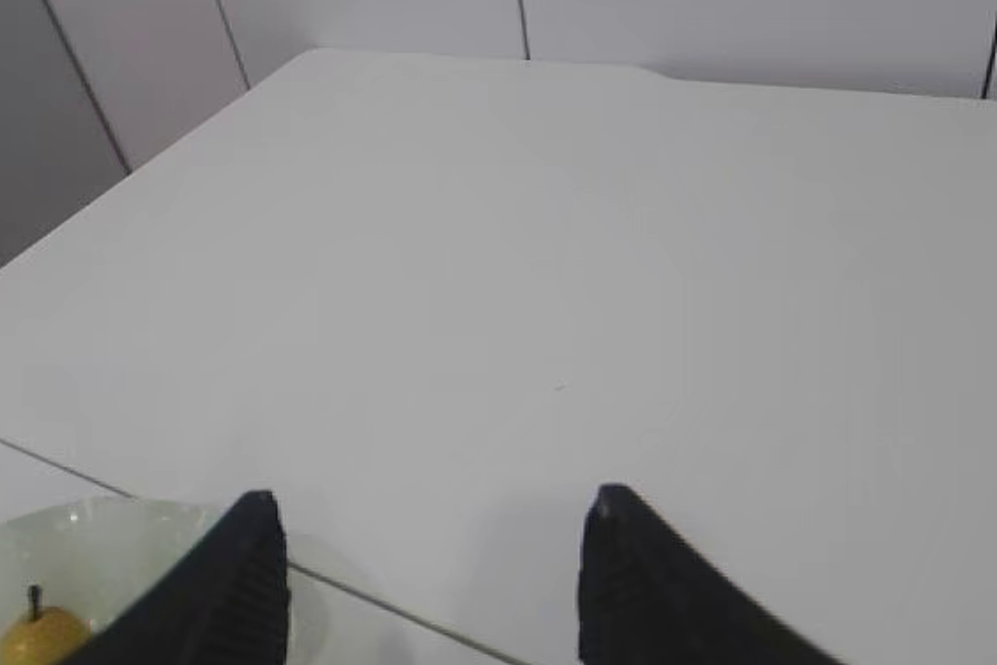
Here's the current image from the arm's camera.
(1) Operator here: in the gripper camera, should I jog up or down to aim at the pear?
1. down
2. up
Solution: 1
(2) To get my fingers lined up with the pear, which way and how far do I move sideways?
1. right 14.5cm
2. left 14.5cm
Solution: 2
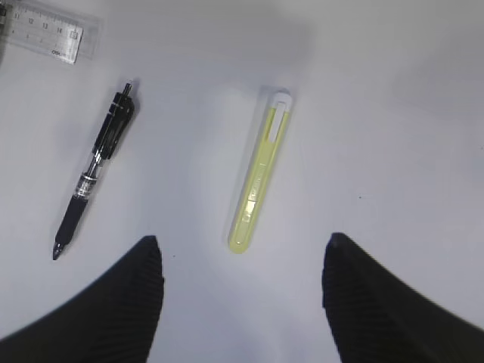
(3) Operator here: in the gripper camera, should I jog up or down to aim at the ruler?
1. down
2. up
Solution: 2
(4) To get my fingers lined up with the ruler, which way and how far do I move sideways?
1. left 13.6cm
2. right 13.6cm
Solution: 1
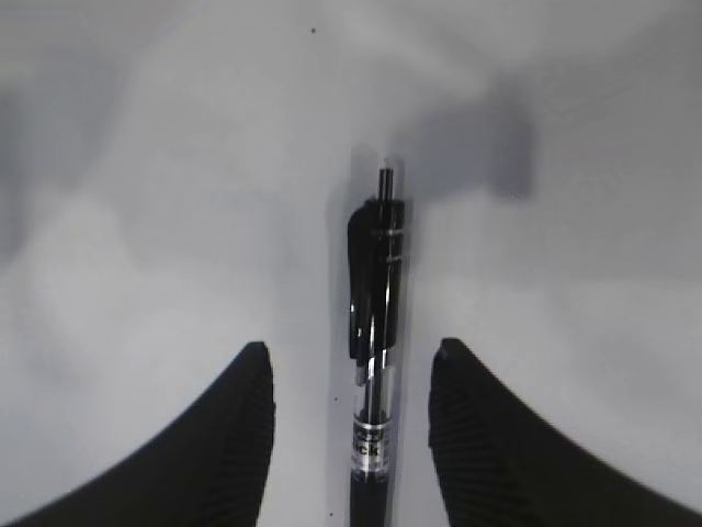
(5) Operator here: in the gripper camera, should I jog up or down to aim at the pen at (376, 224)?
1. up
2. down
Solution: 1
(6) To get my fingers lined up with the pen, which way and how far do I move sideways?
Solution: right 0.9cm
